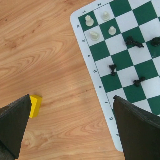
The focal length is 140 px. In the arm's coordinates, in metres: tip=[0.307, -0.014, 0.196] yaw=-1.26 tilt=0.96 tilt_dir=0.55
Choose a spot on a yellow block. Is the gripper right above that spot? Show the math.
Yellow block: pixel (35, 106)
Going straight down, the gripper lands at: (97, 91)
Gap right in the image ≈ -0.142 m
Gap up in the image ≈ -0.037 m
Image right, in the arm's axes = (cos(yaw), sin(yaw)) = (cos(-1.26), sin(-1.26)) = (0.306, -0.952)
Image up, in the arm's axes = (-sin(yaw), cos(yaw)) = (0.952, 0.306)
Move = gap right * image right + gap up * image up = -0.142 * (0.306, -0.952) + (-0.037) * (0.952, 0.306) = (-0.079, 0.124) m
Target = tip + move = (0.307, -0.014) + (-0.079, 0.124) = (0.228, 0.110) m
Length of the move = sqrt((-0.079)^2 + 0.124^2) = 0.147 m
Lined up (within 0.02 m)? 0.147 >= 0.02, so no
